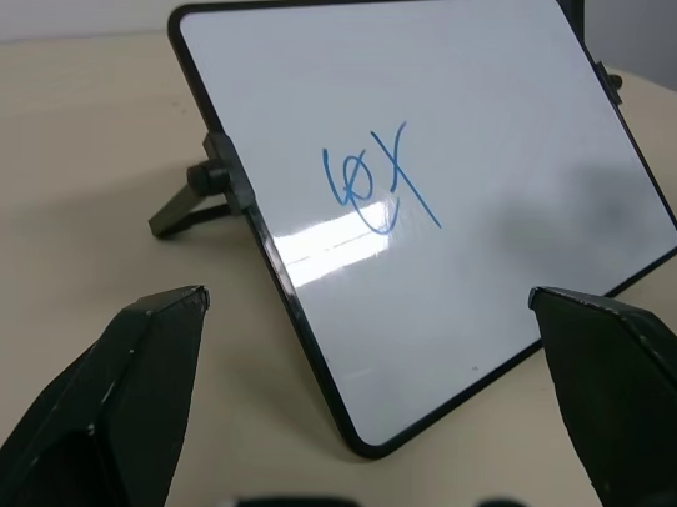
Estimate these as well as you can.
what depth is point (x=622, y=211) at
Approx. 12.0 inches
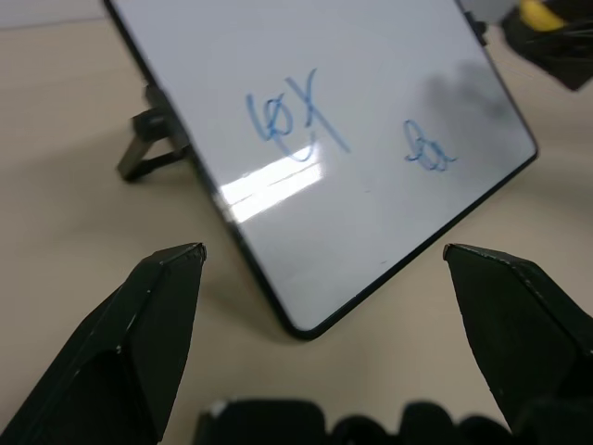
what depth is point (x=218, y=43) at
Approx. 7.6 inches
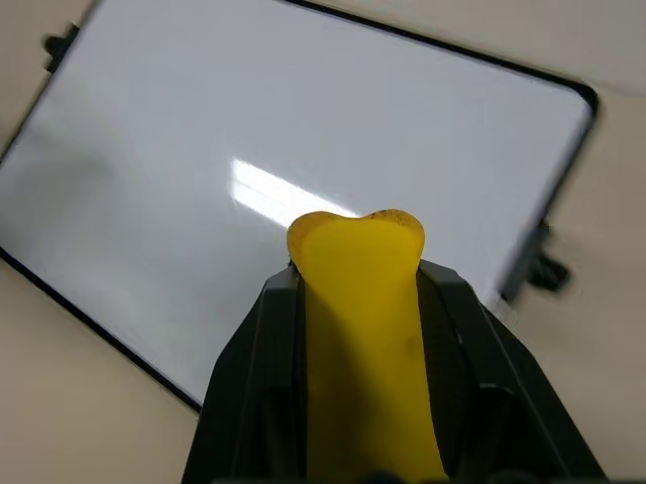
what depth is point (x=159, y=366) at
Approx. 7.7 inches
